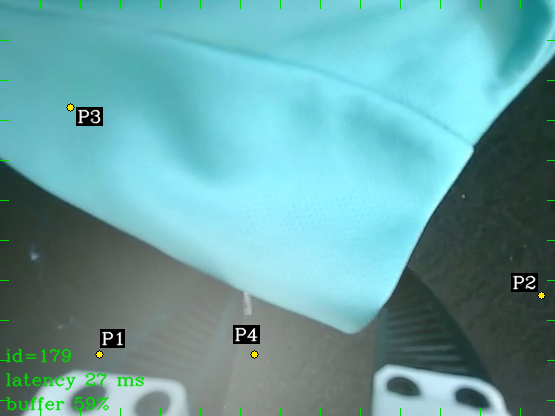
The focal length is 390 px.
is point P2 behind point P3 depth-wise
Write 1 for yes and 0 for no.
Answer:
1
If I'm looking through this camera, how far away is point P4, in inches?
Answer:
6.4
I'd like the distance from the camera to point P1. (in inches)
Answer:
6.6
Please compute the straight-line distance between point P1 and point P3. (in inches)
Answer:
4.2
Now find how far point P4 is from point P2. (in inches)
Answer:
4.4
